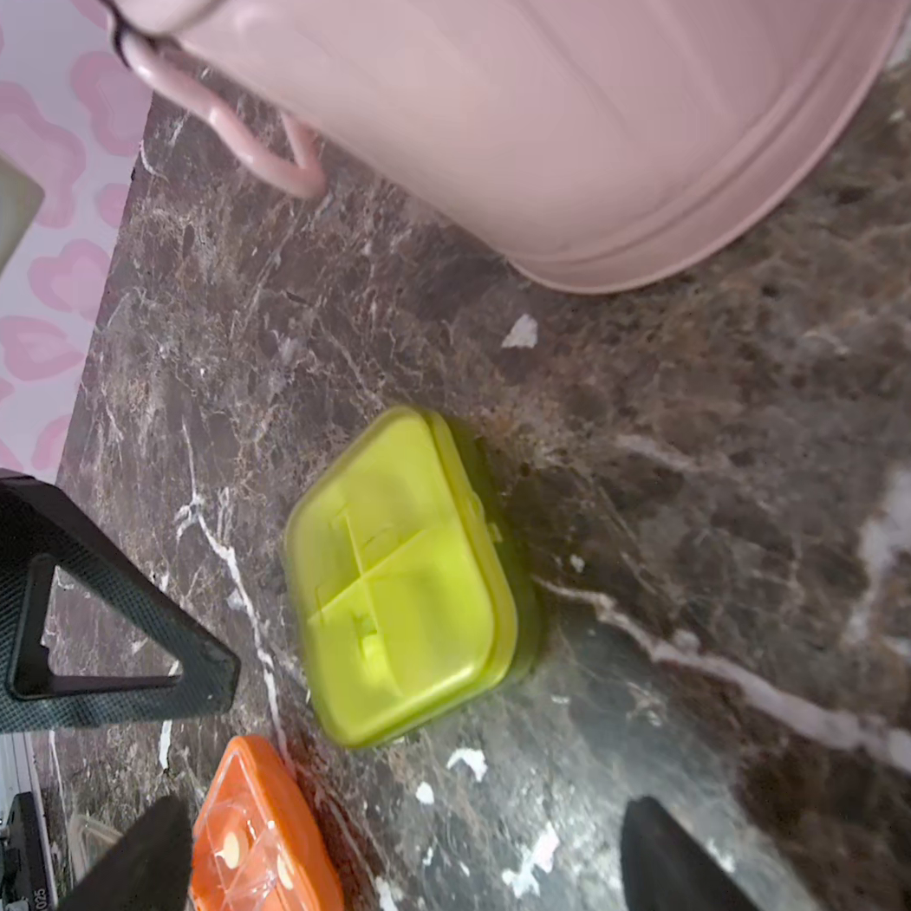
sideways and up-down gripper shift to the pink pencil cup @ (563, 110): Right 1 inch and up 4 inches.
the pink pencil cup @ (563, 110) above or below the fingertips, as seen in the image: Above.
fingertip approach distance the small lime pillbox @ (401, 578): 2 inches.
